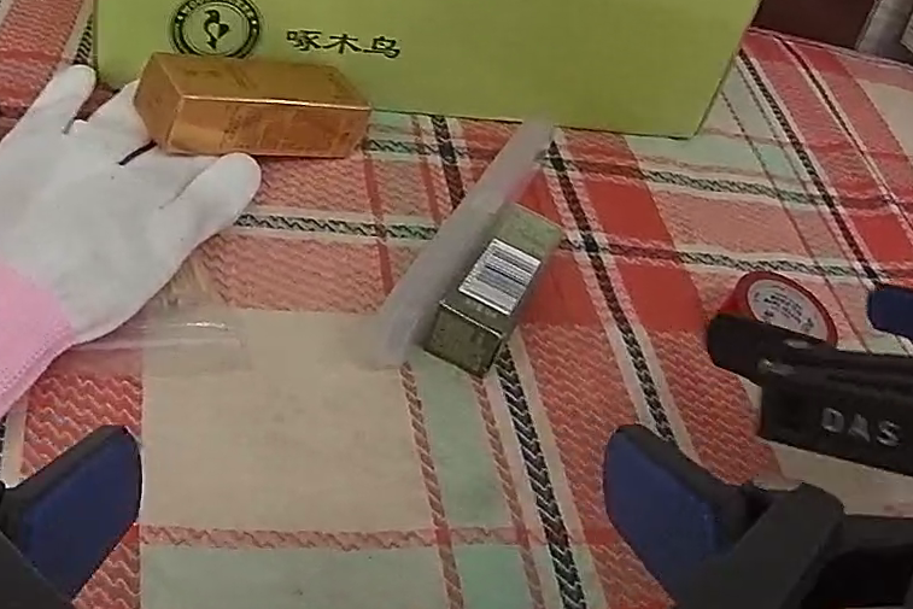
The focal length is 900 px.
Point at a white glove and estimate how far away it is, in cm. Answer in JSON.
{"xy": [36, 244], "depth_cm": 25.7}
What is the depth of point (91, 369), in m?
0.250
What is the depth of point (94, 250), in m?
0.261
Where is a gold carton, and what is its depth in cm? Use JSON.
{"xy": [198, 103], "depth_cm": 29.4}
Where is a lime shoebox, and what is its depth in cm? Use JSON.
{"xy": [452, 21], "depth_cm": 34.9}
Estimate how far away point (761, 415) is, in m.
0.230
